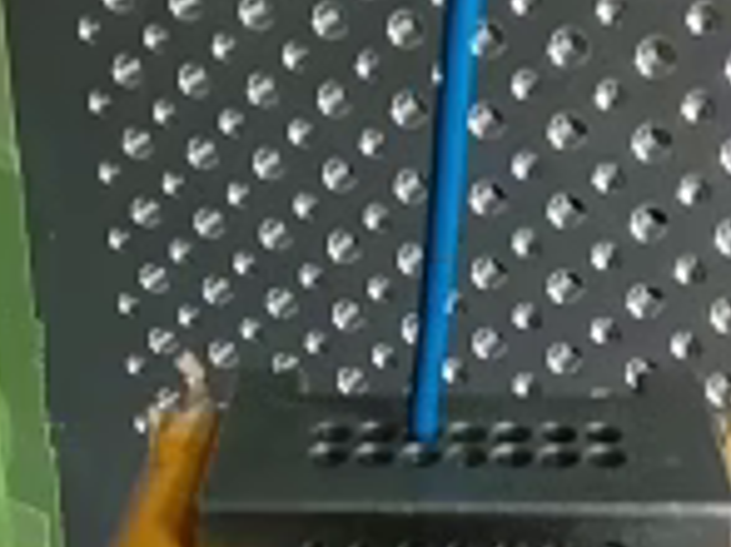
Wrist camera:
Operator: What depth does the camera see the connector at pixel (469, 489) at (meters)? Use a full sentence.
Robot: From the viewpoint of this photo, the connector at pixel (469, 489) is 0.122m away.
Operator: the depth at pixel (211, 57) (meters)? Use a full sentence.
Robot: The camera sees pixel (211, 57) at a depth of 0.374m.
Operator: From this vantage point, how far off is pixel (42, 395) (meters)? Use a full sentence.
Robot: In camera coordinates, pixel (42, 395) has a depth of 0.457m.
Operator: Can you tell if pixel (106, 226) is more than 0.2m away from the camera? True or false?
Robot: true
